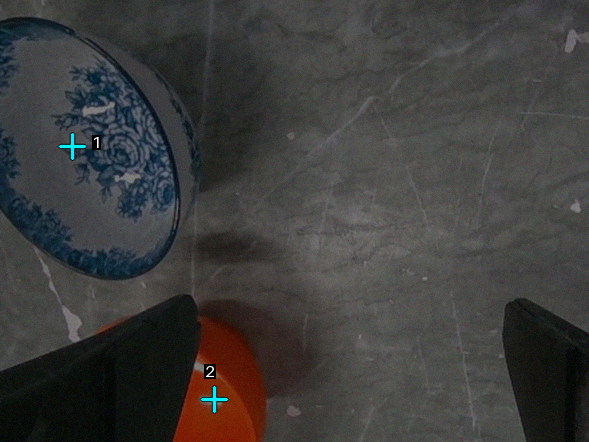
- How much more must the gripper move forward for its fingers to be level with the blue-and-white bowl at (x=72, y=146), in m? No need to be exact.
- roughly 0.13 m
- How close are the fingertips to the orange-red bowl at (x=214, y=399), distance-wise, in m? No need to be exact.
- roughly 0.22 m
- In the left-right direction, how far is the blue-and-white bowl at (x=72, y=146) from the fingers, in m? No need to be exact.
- left 0.16 m
